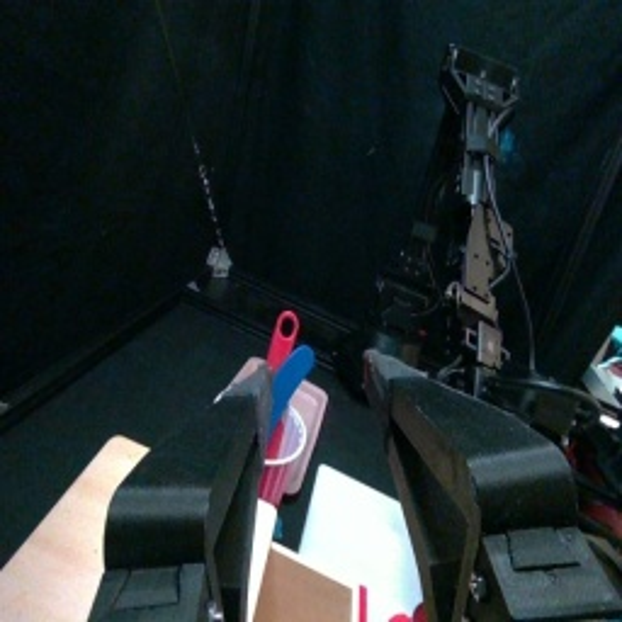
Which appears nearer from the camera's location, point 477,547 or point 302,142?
point 477,547

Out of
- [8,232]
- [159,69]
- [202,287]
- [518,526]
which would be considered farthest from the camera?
[202,287]

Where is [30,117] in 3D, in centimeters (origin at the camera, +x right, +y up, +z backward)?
(-27.9, 14.7, -36.9)

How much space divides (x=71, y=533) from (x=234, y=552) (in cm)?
20.6

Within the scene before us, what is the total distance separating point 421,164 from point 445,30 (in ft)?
0.588

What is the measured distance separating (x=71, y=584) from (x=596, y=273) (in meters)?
0.848

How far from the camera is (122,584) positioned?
2.69 inches

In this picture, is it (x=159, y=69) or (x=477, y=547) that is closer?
(x=477, y=547)

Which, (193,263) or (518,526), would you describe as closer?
(518,526)

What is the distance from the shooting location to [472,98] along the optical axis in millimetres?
485

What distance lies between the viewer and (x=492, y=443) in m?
0.079

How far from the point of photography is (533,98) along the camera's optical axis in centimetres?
67.9

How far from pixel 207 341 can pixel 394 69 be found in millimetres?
514

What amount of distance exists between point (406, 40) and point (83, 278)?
62.5 cm

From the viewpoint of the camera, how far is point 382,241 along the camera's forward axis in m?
0.794

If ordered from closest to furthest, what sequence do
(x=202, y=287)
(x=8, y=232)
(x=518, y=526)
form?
1. (x=518, y=526)
2. (x=8, y=232)
3. (x=202, y=287)

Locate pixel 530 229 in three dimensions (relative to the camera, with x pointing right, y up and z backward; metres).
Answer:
(0.419, 0.126, -0.726)

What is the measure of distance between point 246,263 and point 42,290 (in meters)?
0.473

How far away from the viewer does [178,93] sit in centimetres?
57.7

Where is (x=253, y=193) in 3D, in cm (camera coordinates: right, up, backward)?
(-13.0, 20.1, -82.8)

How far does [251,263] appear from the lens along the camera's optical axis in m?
0.866

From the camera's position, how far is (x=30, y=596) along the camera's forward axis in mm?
215

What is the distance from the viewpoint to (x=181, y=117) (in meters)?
0.597
